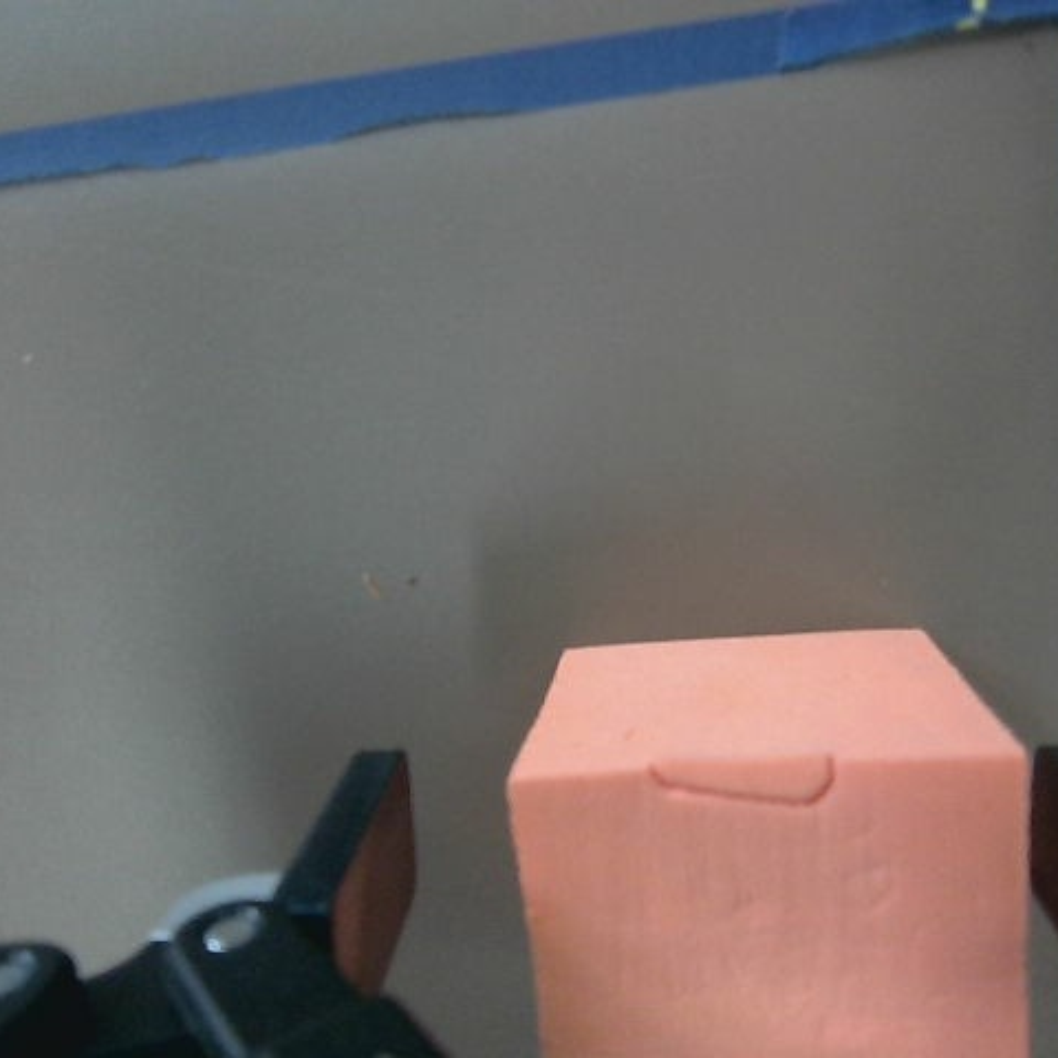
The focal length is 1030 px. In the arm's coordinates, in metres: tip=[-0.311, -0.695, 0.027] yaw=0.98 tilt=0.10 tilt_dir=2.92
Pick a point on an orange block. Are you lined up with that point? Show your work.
Orange block: at (770, 832)
Spot straight below the gripper: (718, 776)
Error right in the image ≈ 0.005 m
Error up in the image ≈ 0.009 m (measured in the arm's xy plane; from this camera angle, the point appears below the landing spot)
Image right, in the arm's axes = (cos(yaw), sin(yaw)) = (cos(0.98), sin(0.98)) = (0.557, 0.830)
Image up, in the arm's axes = (-sin(yaw), cos(yaw)) = (-0.830, 0.557)
Move = error right * image right + error up * image up = 0.005 * (0.557, 0.830) + 0.009 * (-0.830, 0.557) = (-0.005, 0.009) m
Target = tip + move = (-0.311, -0.695) + (-0.005, 0.009) = (-0.316, -0.686) m
Length of the move = sqrt((-0.005)^2 + 0.009^2) = 0.010 m
Lined up (within 0.02 m)? 0.010 < 0.02, so yes
